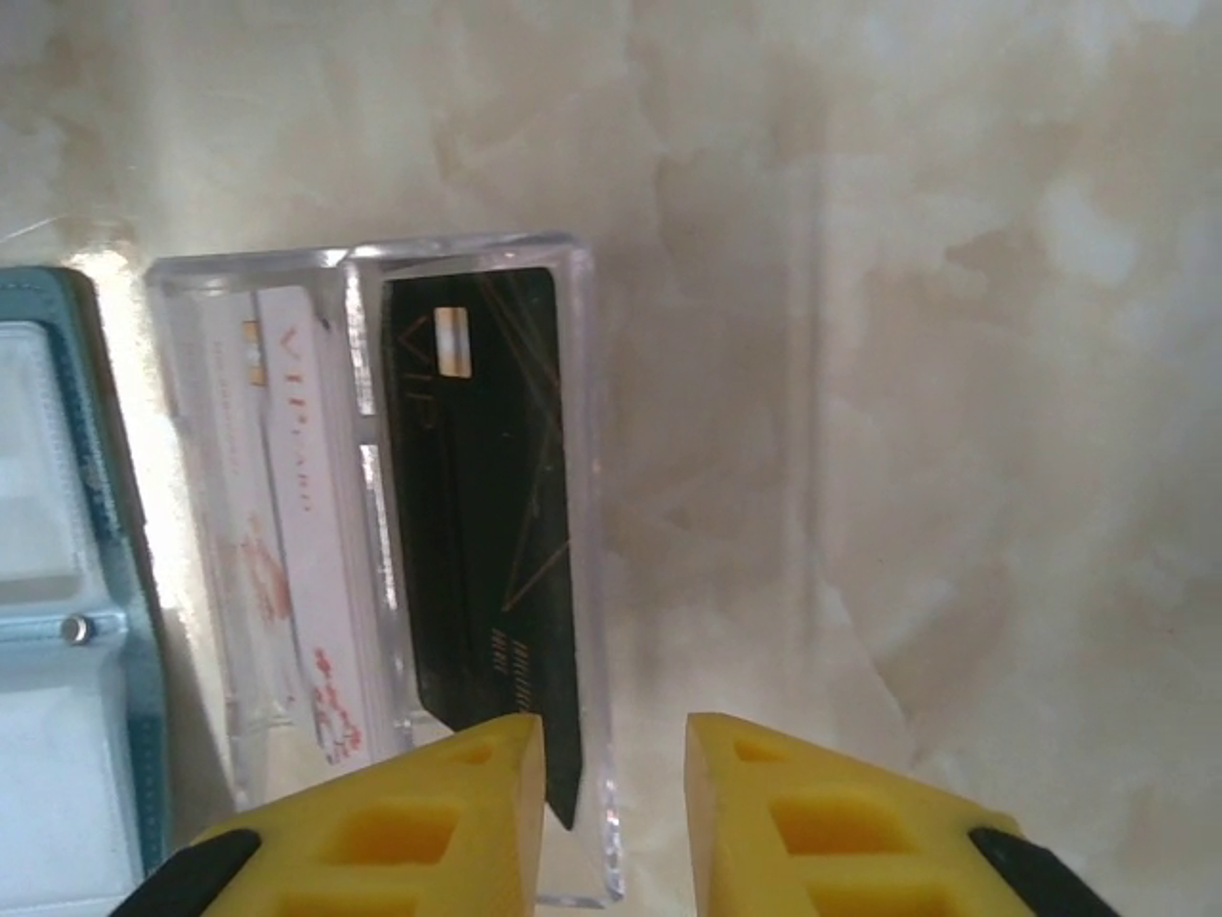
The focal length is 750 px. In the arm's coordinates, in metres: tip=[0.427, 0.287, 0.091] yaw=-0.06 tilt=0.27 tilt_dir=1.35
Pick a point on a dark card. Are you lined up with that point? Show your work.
Dark card: pixel (468, 339)
Going straight down, the gripper lands at: (597, 563)
Gap right in the image ≈ -0.021 m
Gap up in the image ≈ 0.051 m
Image right, in the arm's axes = (cos(yaw), sin(yaw)) = (cos(-0.06), sin(-0.06)) = (0.998, -0.060)
Image up, in the arm's axes = (-sin(yaw), cos(yaw)) = (0.060, 0.998)
Move = gap right × image right + gap up × image up = -0.021 × (0.998, -0.060) + 0.051 × (0.060, 0.998) = (-0.018, 0.052) m
New position = tip + move = (0.427, 0.287) + (-0.018, 0.052) = (0.409, 0.339) m
Distance to move = √((-0.018)² + 0.052²) = 0.055 m
Lined up (within 0.02 m)? 0.055 ≥ 0.02, so no
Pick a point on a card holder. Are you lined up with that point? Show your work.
Card holder: pixel (83, 698)
Going straight down, the gripper lands at: (597, 563)
Gap right in the image ≈ -0.112 m
Gap up in the image ≈ -0.025 m
Image right, in the arm's axes = (cos(yaw), sin(yaw)) = (cos(-0.06), sin(-0.06)) = (0.998, -0.060)
Image up, in the arm's axes = (-sin(yaw), cos(yaw)) = (0.060, 0.998)
Move = gap right × image right + gap up × image up = -0.112 × (0.998, -0.060) + (-0.025) × (0.060, 0.998) = (-0.113, -0.018) m
New position = tip + move = (0.427, 0.287) + (-0.113, -0.018) = (0.314, 0.269) m
Distance to move = √((-0.113)² + (-0.018)²) = 0.114 m
Lined up (within 0.02 m)? 0.114 ≥ 0.02, so no
